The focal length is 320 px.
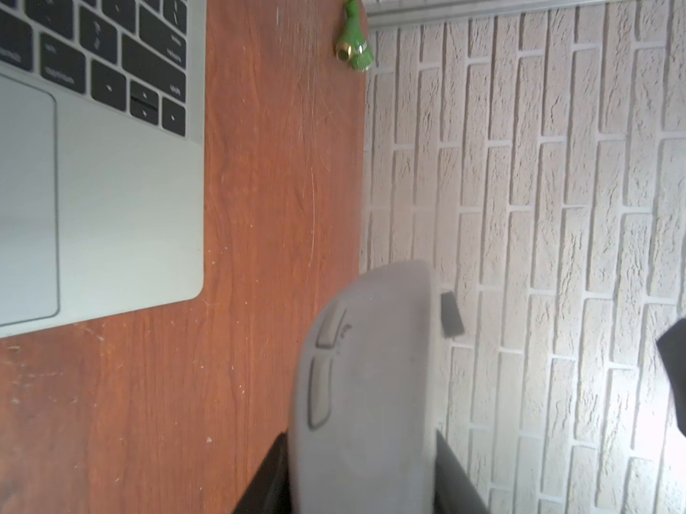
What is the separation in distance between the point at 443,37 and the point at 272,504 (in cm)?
75.2

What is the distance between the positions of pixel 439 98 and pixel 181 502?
678mm

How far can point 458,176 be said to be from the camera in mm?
624

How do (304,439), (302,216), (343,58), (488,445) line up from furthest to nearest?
(488,445)
(343,58)
(302,216)
(304,439)

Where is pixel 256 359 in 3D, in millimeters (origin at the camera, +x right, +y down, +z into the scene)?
(-79, 90, 307)

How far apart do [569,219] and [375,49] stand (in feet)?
1.622

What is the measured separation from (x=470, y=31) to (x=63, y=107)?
2.257ft

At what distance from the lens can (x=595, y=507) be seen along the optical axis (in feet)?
1.840

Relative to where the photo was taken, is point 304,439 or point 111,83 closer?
point 304,439

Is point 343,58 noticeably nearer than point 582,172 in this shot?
Yes

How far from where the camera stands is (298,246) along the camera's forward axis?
38.1 cm

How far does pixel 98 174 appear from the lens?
160 millimetres

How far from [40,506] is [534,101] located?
74.6 centimetres

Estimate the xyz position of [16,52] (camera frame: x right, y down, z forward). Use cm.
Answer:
(-12.2, -7.2, 12.9)

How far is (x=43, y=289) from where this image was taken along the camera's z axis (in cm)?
14.0

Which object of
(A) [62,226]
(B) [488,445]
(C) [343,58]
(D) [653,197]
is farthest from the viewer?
(B) [488,445]

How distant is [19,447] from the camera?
0.458 ft

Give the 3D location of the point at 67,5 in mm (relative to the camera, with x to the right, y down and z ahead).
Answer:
(-116, -100, 144)

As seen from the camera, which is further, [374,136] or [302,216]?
[374,136]

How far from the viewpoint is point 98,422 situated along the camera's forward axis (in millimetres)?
170

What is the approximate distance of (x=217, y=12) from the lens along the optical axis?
9.38 inches

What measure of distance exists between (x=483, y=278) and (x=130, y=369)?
1.902 feet

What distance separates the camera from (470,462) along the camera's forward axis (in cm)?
64.0
